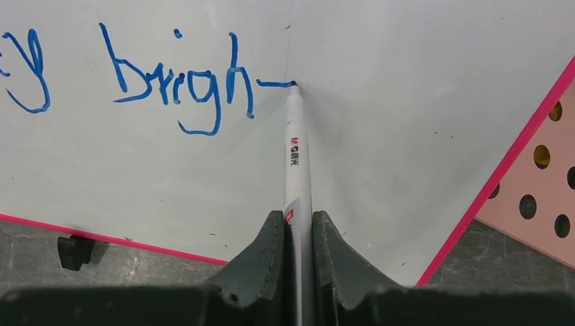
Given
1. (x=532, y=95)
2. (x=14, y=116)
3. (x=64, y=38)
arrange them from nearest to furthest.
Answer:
(x=532, y=95)
(x=64, y=38)
(x=14, y=116)

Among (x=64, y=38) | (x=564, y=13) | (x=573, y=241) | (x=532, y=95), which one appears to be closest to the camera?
(x=564, y=13)

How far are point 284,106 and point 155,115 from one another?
0.074 m

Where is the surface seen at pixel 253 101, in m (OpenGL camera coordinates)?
(-0.017, 0.032, -0.193)

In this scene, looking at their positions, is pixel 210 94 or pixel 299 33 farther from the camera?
pixel 210 94

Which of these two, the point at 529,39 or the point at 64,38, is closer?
the point at 529,39

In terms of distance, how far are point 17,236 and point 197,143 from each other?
0.679ft

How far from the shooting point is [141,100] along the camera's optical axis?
8.07 inches

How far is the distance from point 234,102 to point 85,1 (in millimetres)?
80

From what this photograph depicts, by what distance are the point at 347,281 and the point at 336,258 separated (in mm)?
15

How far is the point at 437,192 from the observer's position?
21.1cm

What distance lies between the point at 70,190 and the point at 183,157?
97 millimetres

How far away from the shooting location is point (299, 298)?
100mm

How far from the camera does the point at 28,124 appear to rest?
23.0 centimetres

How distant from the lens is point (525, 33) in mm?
151

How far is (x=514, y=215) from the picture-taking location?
0.272 m

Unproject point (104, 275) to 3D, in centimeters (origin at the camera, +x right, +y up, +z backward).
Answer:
(-15.0, -9.2, -30.7)

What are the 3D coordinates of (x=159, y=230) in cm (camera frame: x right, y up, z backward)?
(-9.4, -5.0, -27.6)

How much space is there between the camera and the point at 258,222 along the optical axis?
25.1cm

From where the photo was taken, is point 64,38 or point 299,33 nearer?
point 299,33

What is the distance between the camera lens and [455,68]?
0.165 meters

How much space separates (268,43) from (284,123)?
0.141 feet

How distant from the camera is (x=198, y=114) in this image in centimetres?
20.4
